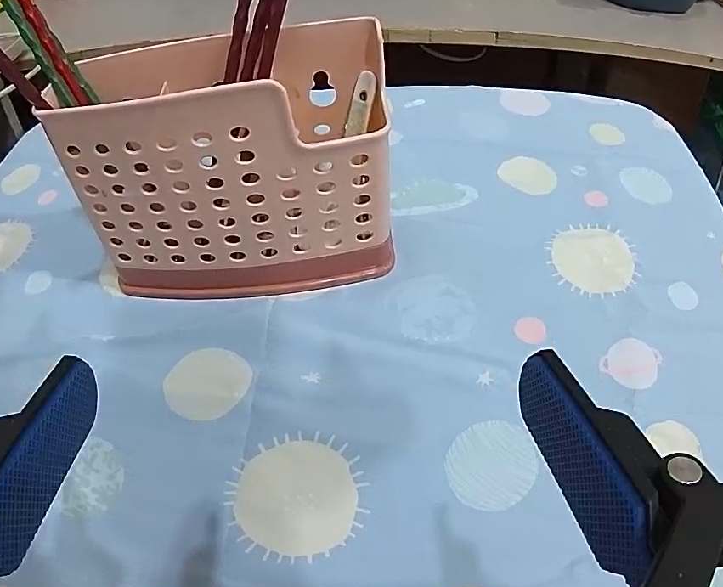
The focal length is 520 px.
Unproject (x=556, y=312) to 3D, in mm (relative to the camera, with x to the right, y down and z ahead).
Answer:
(119, 14, 308)

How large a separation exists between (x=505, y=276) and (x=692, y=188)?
0.210 meters

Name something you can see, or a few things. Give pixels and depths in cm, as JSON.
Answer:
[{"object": "pale utensil handle", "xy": [359, 104], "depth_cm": 28.9}]

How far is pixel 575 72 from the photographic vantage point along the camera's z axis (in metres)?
0.612

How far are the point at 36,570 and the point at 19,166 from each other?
389 millimetres

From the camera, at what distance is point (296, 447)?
10.43 inches

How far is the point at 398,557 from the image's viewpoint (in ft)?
0.748

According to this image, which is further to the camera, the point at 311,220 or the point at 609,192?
the point at 609,192

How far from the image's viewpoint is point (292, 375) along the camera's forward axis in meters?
0.291

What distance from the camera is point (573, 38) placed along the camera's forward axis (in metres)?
0.488

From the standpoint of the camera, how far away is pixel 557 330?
0.299m

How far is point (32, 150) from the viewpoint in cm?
44.7

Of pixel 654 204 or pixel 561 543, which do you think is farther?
pixel 654 204

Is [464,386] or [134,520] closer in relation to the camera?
[134,520]

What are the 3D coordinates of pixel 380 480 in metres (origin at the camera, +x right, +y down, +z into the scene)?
(0.011, 0.094, 0.252)

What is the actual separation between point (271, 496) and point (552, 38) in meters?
0.508

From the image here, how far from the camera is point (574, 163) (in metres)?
0.397

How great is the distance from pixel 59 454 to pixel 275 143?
19.3 centimetres
